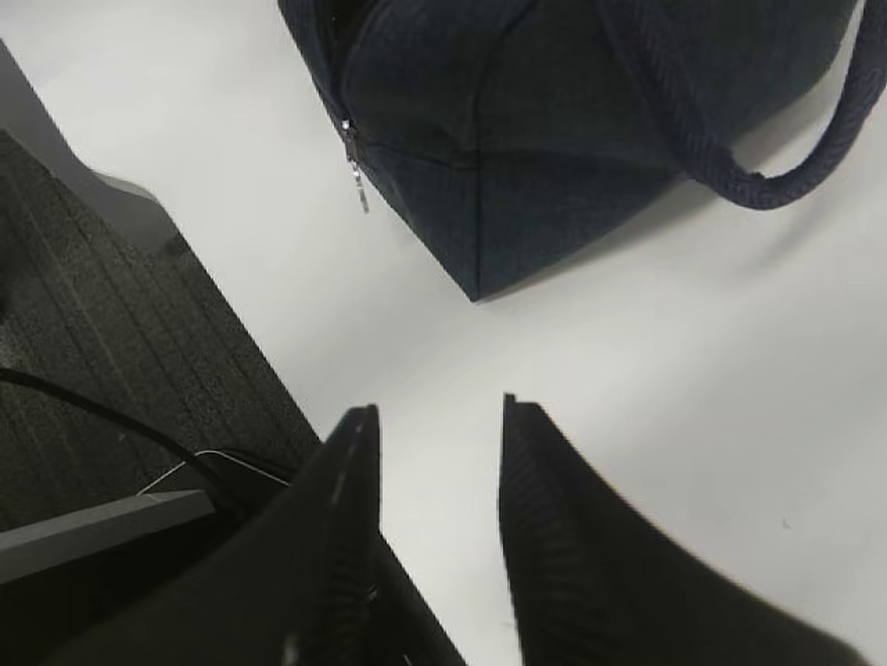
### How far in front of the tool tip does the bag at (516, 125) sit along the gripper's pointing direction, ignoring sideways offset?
~13.6 cm

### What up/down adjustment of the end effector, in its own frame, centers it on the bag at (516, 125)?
up by 3.4 cm

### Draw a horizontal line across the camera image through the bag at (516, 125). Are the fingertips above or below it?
below

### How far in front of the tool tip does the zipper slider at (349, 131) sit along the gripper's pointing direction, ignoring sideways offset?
~17.5 cm

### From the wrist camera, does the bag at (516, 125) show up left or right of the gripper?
right

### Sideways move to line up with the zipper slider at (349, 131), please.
left by 3.2 cm

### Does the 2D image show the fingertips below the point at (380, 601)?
no

